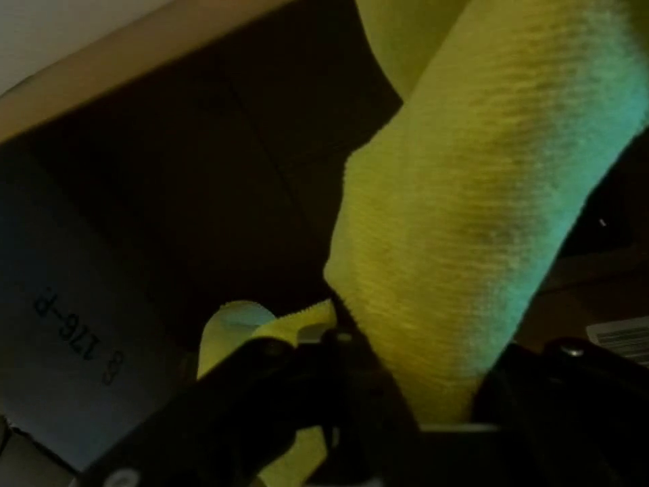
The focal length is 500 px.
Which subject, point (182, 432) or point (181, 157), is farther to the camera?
point (181, 157)

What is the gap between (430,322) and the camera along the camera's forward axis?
122 mm

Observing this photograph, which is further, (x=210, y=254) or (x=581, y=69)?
(x=210, y=254)

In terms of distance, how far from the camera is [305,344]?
13.3cm

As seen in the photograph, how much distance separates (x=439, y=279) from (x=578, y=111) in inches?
1.76

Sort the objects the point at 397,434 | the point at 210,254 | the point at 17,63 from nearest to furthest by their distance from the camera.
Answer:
1. the point at 397,434
2. the point at 17,63
3. the point at 210,254

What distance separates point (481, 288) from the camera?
0.378 feet

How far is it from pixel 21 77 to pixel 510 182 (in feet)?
1.67

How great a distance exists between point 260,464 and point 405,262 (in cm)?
5.8

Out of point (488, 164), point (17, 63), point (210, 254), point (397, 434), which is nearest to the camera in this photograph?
point (397, 434)

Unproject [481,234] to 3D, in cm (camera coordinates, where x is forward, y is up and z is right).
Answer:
(11.2, 0.2, 3.5)

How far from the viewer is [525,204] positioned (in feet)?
0.36

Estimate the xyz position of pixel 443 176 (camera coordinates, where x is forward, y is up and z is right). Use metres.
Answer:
(0.113, 0.015, 0.027)

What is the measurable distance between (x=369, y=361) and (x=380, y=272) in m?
0.03

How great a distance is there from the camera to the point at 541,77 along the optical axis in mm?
100

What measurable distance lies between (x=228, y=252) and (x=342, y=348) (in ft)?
1.56

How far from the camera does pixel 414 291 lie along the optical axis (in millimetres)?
122

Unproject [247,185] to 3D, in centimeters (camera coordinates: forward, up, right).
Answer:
(52.8, 6.2, -8.3)

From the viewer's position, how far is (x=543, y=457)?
0.260ft

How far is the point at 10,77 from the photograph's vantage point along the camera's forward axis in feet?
1.53

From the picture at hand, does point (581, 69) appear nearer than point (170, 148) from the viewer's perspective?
Yes

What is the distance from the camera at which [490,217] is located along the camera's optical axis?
110 mm
